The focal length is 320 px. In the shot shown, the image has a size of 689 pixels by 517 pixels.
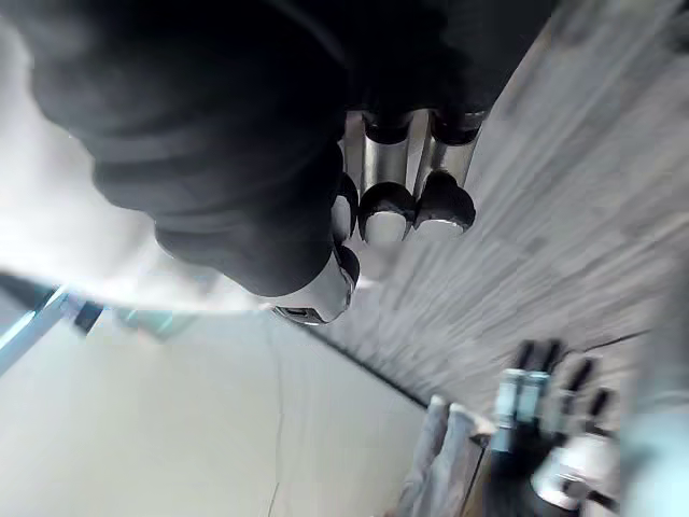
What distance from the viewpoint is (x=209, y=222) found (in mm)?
61

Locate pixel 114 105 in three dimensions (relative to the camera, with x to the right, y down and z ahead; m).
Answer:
(-0.028, -0.021, 0.041)

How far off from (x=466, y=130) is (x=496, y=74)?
0.022m

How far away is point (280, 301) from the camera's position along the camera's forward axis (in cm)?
8.6

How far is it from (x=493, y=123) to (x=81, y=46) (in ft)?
2.477

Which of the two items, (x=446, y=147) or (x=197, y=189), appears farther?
(x=446, y=147)

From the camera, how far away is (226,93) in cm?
4.3

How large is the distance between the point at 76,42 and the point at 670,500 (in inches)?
13.19

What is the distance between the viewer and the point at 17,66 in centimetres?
12.1

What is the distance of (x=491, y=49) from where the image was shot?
0.250 feet

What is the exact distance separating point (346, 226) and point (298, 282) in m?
0.031

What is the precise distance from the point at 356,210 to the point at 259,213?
54mm

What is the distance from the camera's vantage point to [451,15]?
65 mm

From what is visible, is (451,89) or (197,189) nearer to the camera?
(197,189)

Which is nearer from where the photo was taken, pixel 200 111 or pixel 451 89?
pixel 200 111

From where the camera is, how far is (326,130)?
0.202ft

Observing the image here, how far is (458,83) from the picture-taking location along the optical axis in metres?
0.080

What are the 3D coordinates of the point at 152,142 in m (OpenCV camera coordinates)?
(-0.026, -0.018, 0.046)

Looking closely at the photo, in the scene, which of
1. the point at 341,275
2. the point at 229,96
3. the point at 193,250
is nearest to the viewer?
the point at 229,96

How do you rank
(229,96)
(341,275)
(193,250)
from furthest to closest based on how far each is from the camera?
(341,275) > (193,250) > (229,96)

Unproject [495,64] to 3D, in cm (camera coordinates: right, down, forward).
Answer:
(3.9, -5.1, 8.0)

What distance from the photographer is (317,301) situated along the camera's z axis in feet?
0.312

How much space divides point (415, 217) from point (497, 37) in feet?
0.173
